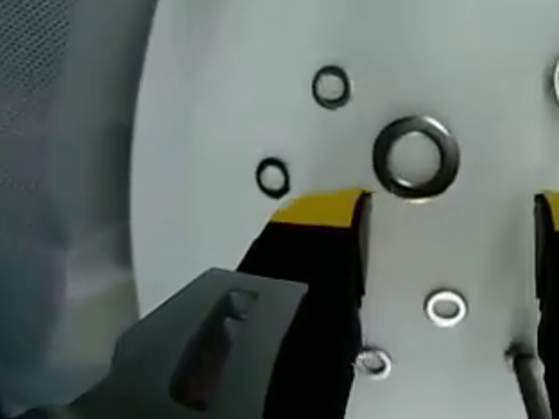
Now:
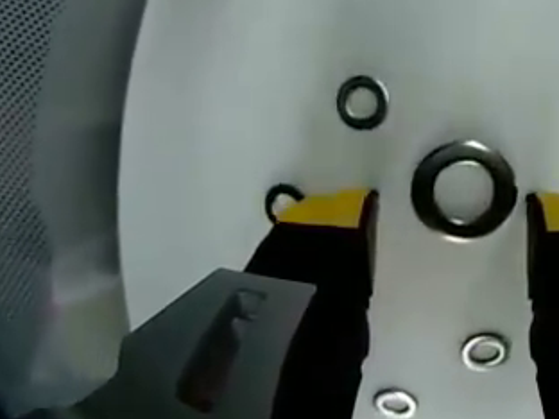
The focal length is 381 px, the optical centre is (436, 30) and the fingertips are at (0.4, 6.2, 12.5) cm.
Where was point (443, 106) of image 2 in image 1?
[398, 88]
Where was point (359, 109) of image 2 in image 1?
[329, 92]
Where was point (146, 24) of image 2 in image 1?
[155, 29]
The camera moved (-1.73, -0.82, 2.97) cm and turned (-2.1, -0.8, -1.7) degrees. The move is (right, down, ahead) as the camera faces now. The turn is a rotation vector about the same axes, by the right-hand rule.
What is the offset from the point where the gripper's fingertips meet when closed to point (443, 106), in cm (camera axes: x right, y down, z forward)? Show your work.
In image 1: (398, 88)
Lens distortion: small
Without the rotation = (398, 88) rotated by (2.1, 0.8, 1.7) degrees = (402, 73)
Shift in x = 402 - 443 = -41 px
Pixels from centre = 402 - 436 = -34 px
Depth = (focal length * move right - pixels from centre * move ahead) / shift = (381 * (-1.73) - (-34) * 2.97) / (-41) = (-659.13 - (-100.98)) / (-41) = -558.15 / (-41) = 13.6 cm
Right of the camera = (x - centre x) * depth / focal length = (443 - 436) * 13.6 / 381 = 0.2 cm
Down from the camera = (y - centre y) * depth / focal length = (106 - 30) * 13.6 / 381 = 2.7 cm
From the fingertips = (right, down, depth) - fingertips = (0.2, 2.7, 13.6) - (0.4, 6.2, 12.5) = (-0.2, -3.5, 1.1) cm
Between the fingers? no
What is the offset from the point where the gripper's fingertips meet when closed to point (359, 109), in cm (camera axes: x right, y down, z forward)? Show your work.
In image 1: (329, 92)
Lens distortion: small
Without the rotation = (329, 92) rotated by (2.1, 0.8, 1.7) degrees = (334, 74)
Shift in y = 74 - 109 = -35 px
Pixels from centre = 74 - 30 = 44 px
Depth = (focal length * move down - pixels from centre * move ahead) / shift = (381 * (-0.82) - 44 * 2.97) / (-35) = (-312.42 - 130.68) / (-35) = -443.1 / (-35) = 12.7 cm
Right of the camera = (x - centre x) * depth / focal length = (359 - 436) * 12.7 / 381 = -2.6 cm
Down from the camera = (y - centre y) * depth / focal length = (109 - 30) * 12.7 / 381 = 2.6 cm
From the fingertips = (right, down, depth) - fingertips = (-2.6, 2.6, 12.7) - (0.4, 6.2, 12.5) = (-3.0, -3.6, 0.2) cm
Between the fingers? no
